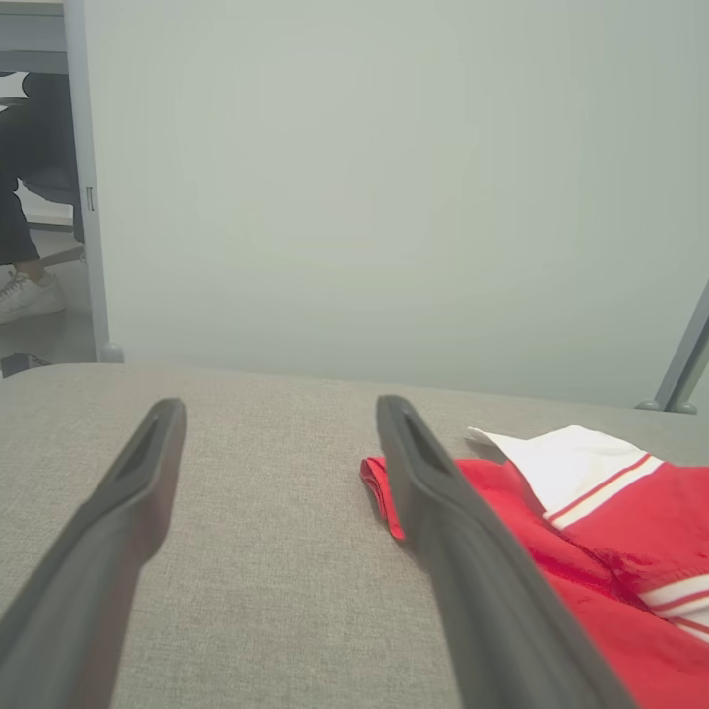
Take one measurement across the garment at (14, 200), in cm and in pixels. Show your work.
Physical size ~ 45.2 cm
Edges: (5, 109), (20, 261)
Size in the image = sqrt((20 - 5)**2 + (261 - 109)**2) = 153 px
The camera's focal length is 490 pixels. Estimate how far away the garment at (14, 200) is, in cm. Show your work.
Distance = focal length * physical size / size in the image = 490 * 45.2 / 153 = 144.8 cm
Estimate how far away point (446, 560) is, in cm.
7.1
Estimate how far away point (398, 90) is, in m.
0.656
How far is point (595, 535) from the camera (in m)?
0.291
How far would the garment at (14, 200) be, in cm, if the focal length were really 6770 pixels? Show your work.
Distance = focal length * physical size / size in the image = 6770 * 45.2 / 153 = 2000.0 cm
